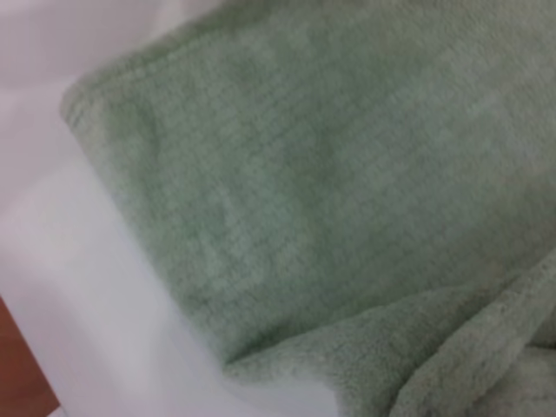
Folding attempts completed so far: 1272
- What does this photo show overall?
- A soft green cloth, like a towel, lies on a white surface. One part is spread out and another is gathered in folds. A bit of reddish brown shows in the bottom left corner.
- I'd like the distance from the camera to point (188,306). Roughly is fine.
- ~27cm.
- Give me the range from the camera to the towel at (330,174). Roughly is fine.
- ~29cm.
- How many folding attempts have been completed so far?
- So far, 1272 folding attempts have been completed.
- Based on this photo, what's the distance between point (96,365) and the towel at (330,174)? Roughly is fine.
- ~16cm.
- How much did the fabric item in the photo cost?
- Can't tell from the photo.
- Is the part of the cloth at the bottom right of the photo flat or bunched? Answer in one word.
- Bunched
